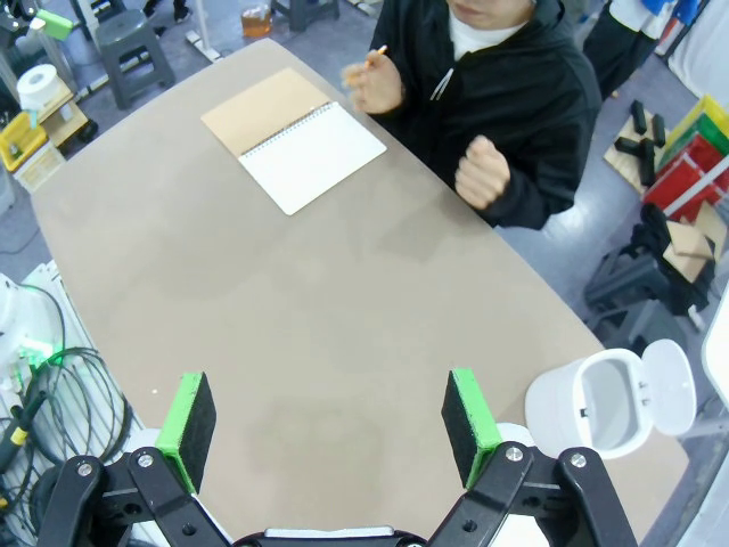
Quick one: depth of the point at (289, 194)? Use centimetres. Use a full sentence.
Looking through the camera, the point at (289, 194) is about 63.6 cm away.

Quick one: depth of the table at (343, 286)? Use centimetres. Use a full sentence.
Looking through the camera, the table at (343, 286) is about 59.2 cm away.

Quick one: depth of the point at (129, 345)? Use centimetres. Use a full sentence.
Looking through the camera, the point at (129, 345) is about 53.2 cm away.

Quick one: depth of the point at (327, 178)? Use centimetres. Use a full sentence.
Looking through the camera, the point at (327, 178) is about 65.3 cm away.

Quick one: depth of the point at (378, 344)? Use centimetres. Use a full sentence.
Looking through the camera, the point at (378, 344) is about 56.7 cm away.

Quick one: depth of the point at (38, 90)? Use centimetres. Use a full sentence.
Looking through the camera, the point at (38, 90) is about 125.2 cm away.

